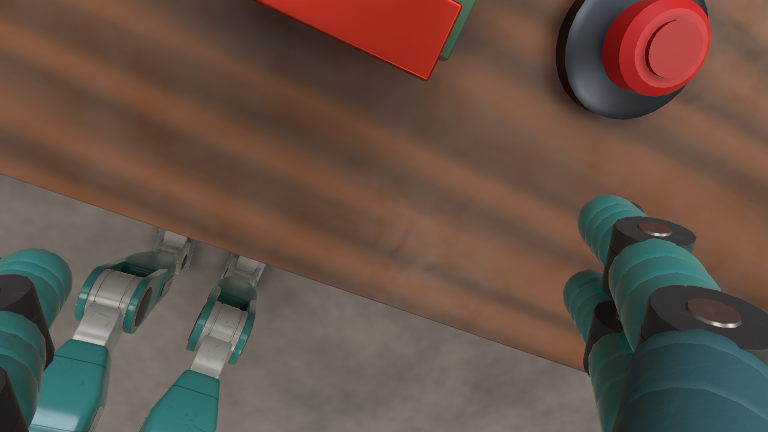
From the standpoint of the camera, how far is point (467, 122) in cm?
33.3

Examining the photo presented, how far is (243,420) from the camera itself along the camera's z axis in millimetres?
1550

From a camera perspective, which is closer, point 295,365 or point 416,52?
point 416,52

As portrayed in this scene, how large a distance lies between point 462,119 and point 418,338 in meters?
1.237

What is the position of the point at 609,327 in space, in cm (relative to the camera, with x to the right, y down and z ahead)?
(5.2, 2.6, 10.8)

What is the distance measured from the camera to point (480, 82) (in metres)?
0.323

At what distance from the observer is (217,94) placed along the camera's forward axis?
1.023 feet

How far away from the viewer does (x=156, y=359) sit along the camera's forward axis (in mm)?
1431

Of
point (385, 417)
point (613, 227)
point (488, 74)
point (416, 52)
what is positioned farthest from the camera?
point (385, 417)

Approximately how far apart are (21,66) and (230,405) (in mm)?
1441

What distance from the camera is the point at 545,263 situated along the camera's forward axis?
0.383 m

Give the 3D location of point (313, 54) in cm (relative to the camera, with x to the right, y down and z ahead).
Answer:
(-4.6, -10.5, 30.7)

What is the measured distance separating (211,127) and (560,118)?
0.245 metres

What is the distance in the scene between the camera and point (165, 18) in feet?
0.959

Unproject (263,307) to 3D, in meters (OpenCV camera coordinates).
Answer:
(-0.356, 0.271, 1.392)

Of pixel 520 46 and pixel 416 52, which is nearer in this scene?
pixel 416 52

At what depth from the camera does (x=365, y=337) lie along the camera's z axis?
1.464m

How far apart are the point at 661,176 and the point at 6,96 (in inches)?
18.17

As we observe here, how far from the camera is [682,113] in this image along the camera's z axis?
1.128ft

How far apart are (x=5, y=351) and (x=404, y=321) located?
4.622 ft

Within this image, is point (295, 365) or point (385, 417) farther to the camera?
point (385, 417)

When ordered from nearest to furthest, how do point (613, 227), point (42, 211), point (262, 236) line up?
point (613, 227) < point (262, 236) < point (42, 211)

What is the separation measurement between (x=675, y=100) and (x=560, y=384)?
1.479 m
